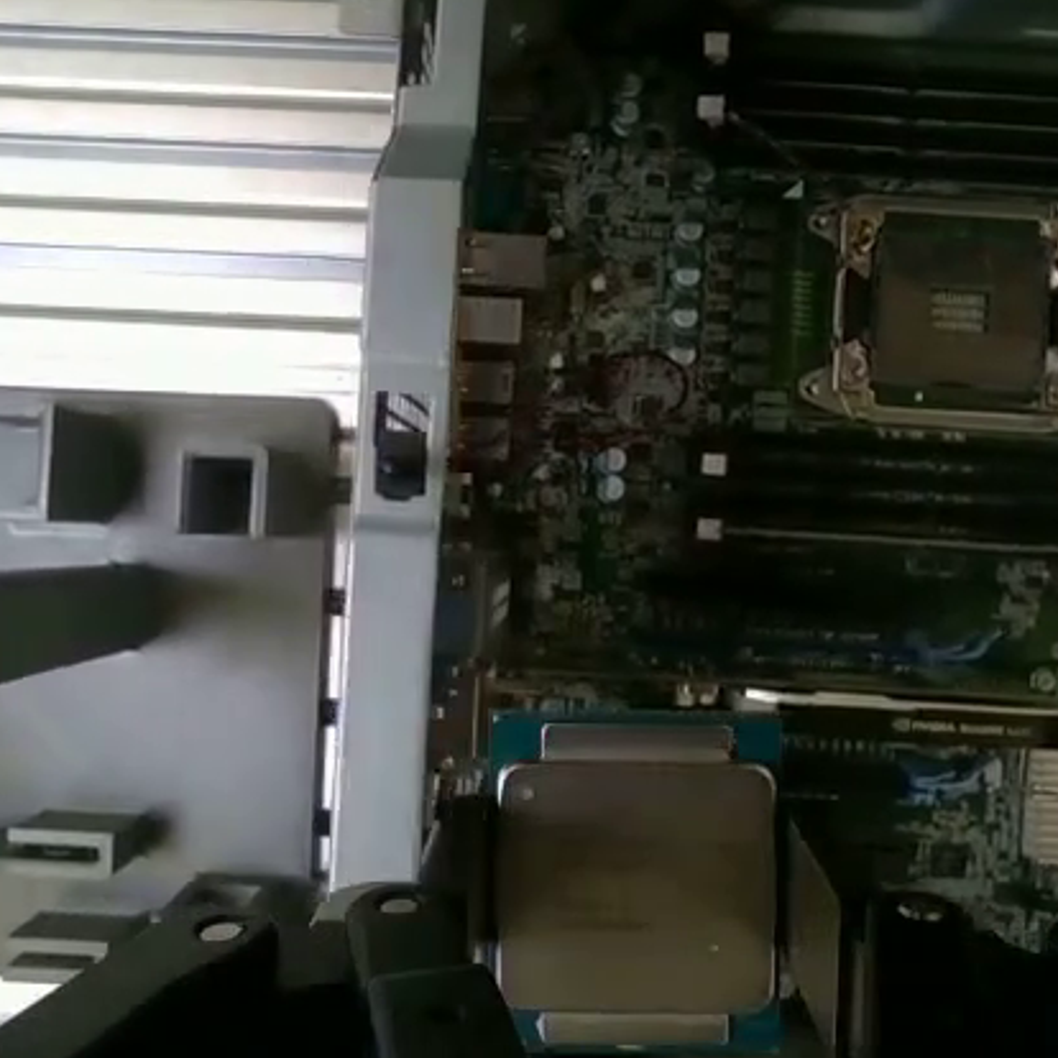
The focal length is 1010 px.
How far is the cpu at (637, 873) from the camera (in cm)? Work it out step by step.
Real size ≈ 5.1 cm
Edges: (637, 711), (637, 1046)
Size in the image = 1046 − 711 = 335 px
Distance from the camera = focal length × real size ÷ size in the image = 1010 × 5.1 ÷ 335 = 15.4 cm
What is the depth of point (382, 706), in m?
0.186
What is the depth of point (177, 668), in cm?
35.6
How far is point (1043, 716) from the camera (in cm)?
26.6
